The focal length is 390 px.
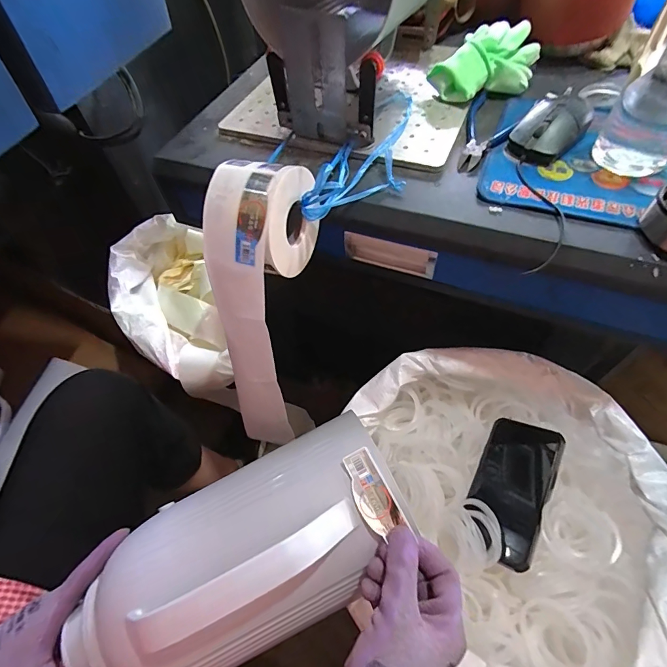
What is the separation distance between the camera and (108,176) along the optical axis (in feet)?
3.011

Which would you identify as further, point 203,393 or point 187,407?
point 187,407

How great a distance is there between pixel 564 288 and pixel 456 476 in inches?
10.15

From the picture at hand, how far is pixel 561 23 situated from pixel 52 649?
90.7cm

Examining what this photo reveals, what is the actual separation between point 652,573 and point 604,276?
291 mm

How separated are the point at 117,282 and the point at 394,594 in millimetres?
743

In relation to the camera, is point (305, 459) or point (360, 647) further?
point (305, 459)

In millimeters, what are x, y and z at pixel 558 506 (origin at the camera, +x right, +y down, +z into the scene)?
(262, 202, 451)

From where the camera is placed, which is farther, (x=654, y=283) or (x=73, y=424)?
(x=73, y=424)

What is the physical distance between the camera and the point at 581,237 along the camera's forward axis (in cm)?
36.0

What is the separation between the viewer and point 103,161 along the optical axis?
0.877 metres

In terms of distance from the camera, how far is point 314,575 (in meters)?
0.330

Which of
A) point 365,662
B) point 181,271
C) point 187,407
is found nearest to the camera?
point 365,662

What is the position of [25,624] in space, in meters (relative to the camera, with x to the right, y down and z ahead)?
(-0.279, 0.263, 0.350)

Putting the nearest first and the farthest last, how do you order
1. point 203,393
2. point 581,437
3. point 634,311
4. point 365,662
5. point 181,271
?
1. point 365,662
2. point 634,311
3. point 581,437
4. point 203,393
5. point 181,271

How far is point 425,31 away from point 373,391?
516mm

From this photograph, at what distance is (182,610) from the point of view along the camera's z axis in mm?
276

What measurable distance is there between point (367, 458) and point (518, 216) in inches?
10.93

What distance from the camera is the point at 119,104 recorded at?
3.055 feet

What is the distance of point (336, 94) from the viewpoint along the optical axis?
16.08 inches

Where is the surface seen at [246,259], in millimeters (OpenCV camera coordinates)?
(-81, -69, 360)

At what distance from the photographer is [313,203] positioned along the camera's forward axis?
0.397m

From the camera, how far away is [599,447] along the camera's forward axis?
1.485 feet
